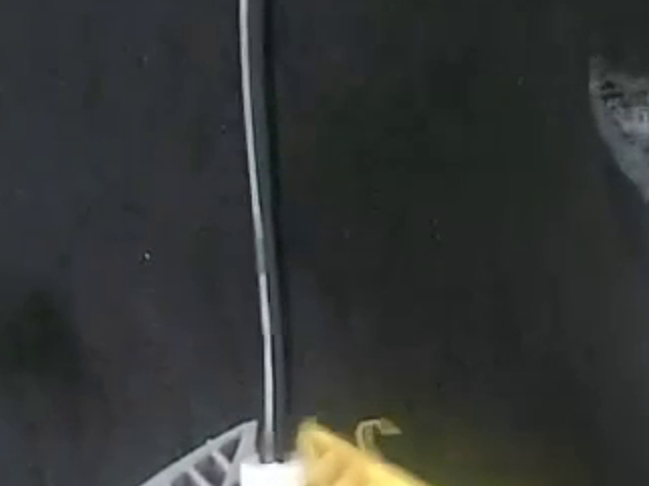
Distance of point (609, 428) from the lens (inches)? Just the number. 7.3
Length of the straight line joining point (277, 180) and point (609, 428) (inches)? Just the number. 3.5
How far does point (432, 398) lie from the point of view of this shot (inches)? Just the number. 7.5
In three-dimensional space, how far apart are point (537, 388) and point (222, 315) (inches)? Just the number. 2.7
In this image, is point (222, 315) over 10 inches away from the camera? Write 1 for yes and 0 for no. 0
Compute the depth of point (214, 359) in camera coordinates. Answer in inches. Just the number. 7.8
Looking at this photo, what's the depth of point (277, 180) (inches)? Just the number. 8.0
What is the direct line distance between point (432, 398) and point (214, 359) (inches)? Just the number. 1.9
